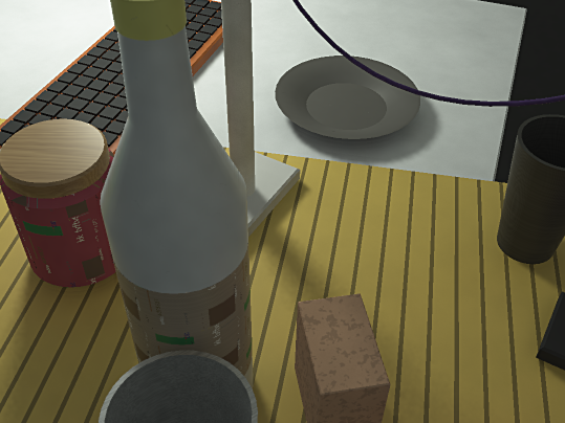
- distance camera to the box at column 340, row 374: 39.9 centimeters
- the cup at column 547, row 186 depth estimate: 50.3 centimeters
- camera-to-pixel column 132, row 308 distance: 37.8 centimeters
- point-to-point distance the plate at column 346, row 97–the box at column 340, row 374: 40.5 centimeters
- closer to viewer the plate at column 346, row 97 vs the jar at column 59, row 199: the jar
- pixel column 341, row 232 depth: 59.4 centimeters
